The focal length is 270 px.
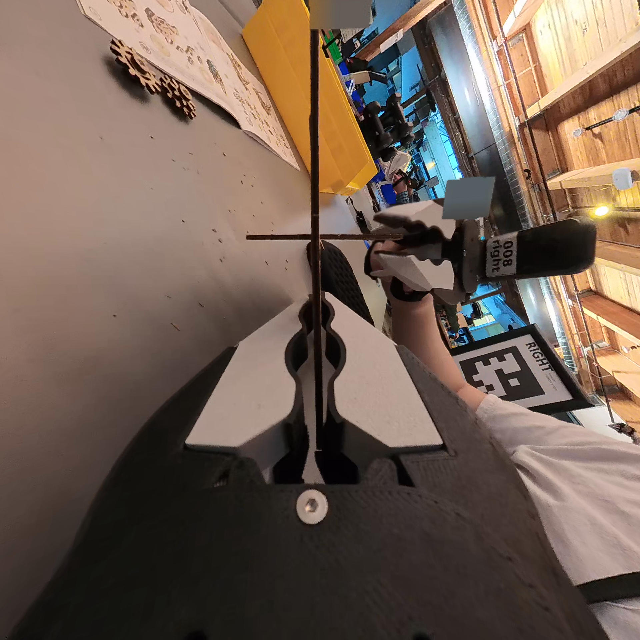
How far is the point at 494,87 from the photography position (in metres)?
4.510

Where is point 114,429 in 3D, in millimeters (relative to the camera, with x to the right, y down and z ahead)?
(-77, 41, 101)

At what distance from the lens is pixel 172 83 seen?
197 millimetres

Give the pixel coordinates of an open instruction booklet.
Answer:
(214, 72)

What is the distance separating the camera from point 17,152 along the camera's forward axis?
10.5 centimetres

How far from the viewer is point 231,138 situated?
26.9 cm

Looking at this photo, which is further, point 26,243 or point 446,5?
point 446,5

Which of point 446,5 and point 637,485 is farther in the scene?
point 446,5

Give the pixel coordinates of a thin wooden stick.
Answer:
[277, 237]

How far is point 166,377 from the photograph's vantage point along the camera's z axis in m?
0.125

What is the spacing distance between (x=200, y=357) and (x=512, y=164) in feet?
21.333

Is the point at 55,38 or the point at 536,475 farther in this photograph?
the point at 536,475

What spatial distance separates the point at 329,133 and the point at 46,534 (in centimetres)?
52.8

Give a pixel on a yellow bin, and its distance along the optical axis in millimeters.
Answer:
(329, 114), 431 millimeters

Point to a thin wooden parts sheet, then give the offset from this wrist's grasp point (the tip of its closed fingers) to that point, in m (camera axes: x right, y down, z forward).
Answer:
(314, 138), offset (-0.002, -0.056, -0.049)

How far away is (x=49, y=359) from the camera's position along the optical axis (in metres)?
0.092

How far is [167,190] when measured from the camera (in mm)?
168

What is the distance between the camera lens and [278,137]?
40.0cm

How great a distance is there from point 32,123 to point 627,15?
17.348 ft

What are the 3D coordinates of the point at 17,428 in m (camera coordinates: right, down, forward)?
(-0.090, 0.032, 0.080)

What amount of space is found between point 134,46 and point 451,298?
30.7 cm
